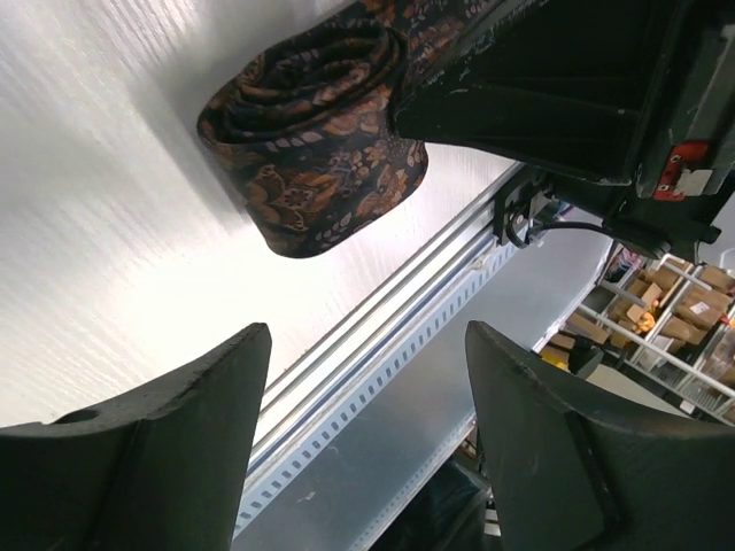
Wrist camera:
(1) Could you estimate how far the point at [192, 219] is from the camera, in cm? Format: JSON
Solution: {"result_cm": 19.3}
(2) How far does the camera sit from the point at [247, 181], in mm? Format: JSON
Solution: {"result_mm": 163}
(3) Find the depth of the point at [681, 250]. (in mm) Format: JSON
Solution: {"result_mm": 352}
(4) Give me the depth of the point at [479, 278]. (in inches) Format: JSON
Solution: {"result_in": 17.8}
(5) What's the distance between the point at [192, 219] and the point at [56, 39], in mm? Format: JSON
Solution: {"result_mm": 78}
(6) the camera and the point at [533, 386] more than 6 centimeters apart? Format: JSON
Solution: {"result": true}
